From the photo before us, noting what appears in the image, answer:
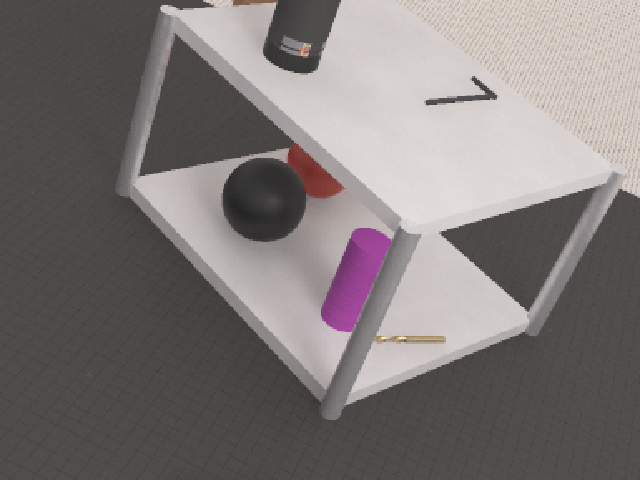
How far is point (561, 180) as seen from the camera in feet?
2.925

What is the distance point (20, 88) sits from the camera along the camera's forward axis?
43.28 inches

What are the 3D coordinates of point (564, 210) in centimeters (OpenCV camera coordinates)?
(26.8, -3.3, 124.3)

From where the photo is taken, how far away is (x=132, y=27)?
4.168 ft

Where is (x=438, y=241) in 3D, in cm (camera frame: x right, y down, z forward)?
(11.3, 0.1, 108.6)

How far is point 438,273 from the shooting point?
104.3 cm

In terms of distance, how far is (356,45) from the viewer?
38.31 inches

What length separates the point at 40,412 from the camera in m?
0.781

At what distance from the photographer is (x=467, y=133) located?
2.972 ft

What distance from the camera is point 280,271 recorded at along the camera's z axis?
97.1 cm

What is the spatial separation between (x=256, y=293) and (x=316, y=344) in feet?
0.230

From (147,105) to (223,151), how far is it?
0.570 feet

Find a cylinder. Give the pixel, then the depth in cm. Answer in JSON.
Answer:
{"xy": [354, 278], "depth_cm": 90.1}
